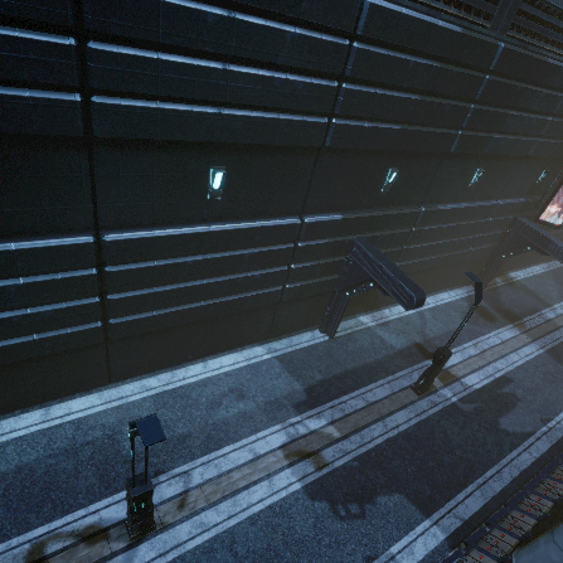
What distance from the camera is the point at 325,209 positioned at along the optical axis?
1379 centimetres

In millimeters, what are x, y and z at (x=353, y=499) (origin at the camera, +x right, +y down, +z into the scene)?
(2297, 6918, 12137)

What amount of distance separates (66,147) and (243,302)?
23.4 ft

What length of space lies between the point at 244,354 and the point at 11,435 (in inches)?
296

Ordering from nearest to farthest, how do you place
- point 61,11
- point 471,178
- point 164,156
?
point 61,11 < point 164,156 < point 471,178

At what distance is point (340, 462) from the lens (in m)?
13.1

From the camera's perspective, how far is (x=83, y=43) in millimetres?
8052

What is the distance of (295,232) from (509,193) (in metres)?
13.1

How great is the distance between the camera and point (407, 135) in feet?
43.4

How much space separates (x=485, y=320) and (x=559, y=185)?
8.25 metres

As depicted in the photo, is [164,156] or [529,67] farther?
[529,67]

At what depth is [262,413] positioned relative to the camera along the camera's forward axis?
46.1 ft

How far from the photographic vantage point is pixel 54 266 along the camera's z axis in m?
10.1

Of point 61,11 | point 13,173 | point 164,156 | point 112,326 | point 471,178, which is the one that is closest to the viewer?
point 61,11

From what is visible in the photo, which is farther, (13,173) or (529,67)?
(529,67)

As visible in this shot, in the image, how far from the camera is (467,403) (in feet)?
53.4

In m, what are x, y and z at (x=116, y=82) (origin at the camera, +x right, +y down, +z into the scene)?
(-3.11, -3.79, 8.42)

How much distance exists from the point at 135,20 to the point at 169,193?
367 cm

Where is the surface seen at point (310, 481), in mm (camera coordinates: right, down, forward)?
(955, 6390, 12363)

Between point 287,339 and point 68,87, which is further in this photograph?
point 287,339

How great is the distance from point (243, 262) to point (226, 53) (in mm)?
5870

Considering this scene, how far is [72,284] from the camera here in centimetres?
1063

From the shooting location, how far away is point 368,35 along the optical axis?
408 inches
